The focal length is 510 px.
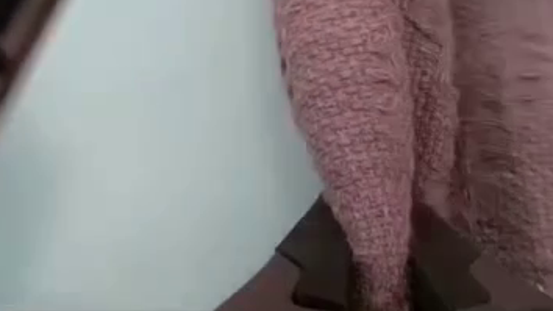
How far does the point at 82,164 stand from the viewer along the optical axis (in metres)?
0.14

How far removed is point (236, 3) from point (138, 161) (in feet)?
0.18

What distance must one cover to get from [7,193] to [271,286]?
108mm

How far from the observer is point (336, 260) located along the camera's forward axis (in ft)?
0.24

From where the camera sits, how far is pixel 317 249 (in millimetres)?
76

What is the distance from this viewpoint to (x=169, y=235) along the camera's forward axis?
13.2 centimetres

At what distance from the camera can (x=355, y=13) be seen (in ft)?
0.30

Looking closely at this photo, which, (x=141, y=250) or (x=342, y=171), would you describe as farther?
(x=141, y=250)

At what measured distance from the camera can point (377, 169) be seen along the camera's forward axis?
8.3 cm

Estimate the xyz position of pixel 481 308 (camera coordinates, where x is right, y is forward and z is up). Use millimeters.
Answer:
(24, 59, -18)

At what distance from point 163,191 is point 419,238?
0.08 metres

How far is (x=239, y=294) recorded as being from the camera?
65 millimetres

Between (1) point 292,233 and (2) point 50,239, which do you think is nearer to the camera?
(1) point 292,233

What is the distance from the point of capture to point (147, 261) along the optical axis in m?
0.13

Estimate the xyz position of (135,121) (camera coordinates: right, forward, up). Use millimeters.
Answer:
(-40, 145, 10)

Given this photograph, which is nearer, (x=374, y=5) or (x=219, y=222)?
(x=374, y=5)

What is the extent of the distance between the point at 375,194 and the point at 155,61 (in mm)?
93

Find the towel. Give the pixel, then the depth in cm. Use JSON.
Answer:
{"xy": [381, 272], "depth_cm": 7.8}
